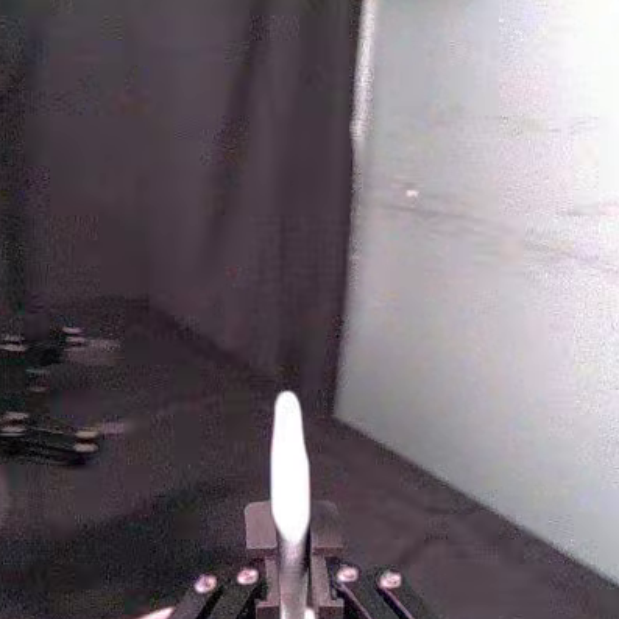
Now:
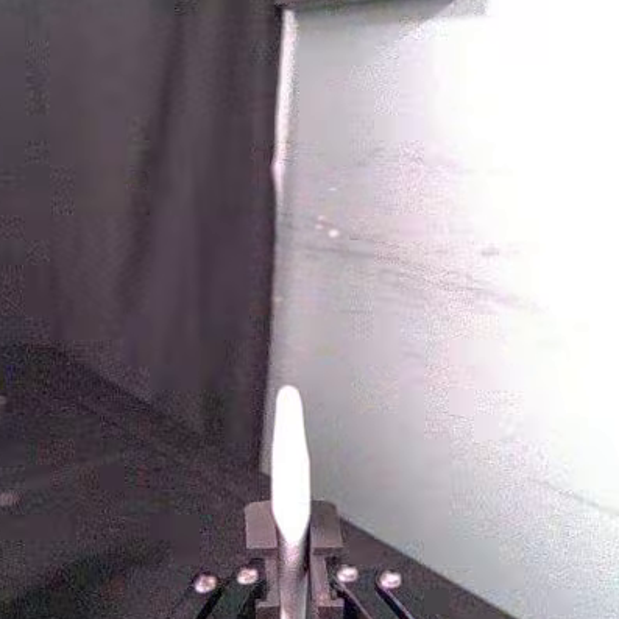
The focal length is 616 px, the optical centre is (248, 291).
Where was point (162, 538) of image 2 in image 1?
[252, 470]
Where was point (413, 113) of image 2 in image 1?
[498, 70]
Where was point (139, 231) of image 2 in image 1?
[223, 191]
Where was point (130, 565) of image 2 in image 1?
[224, 490]
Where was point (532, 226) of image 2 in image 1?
[618, 185]
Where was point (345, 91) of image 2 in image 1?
[428, 49]
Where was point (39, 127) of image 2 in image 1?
[131, 92]
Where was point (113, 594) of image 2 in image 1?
[211, 513]
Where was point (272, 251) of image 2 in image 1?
[350, 210]
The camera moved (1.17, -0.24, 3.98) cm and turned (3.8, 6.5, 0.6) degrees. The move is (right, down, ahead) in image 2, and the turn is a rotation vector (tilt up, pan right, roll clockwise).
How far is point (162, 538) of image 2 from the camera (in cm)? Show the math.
Same point in image 1: (252, 470)
Lens distortion: small
With the camera's turn undone = (252, 470) rotated by (-3.8, -6.5, -0.6) degrees = (183, 517)
Disparity in x = 183 - 162 = 21 px
Pixels from centre = 183 - 248 = -65 px
Depth = (focal length * move right - pixels from centre * move ahead) / disparity = (616 * 1.17 - (-65) * 3.98) / 21 = (720.72 - (-258.7)) / 21 = 979.42 / 21 = 46.6 cm
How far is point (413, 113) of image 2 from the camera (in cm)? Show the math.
Same point in image 1: (498, 70)
Lens distortion: small
With the camera's turn undone = (498, 70) rotated by (-3.8, -6.5, -0.6) degrees = (414, 120)
Disparity in y = 120 - 113 = 7 px, too small to triangulate
Depth ≈ 74.5 cm
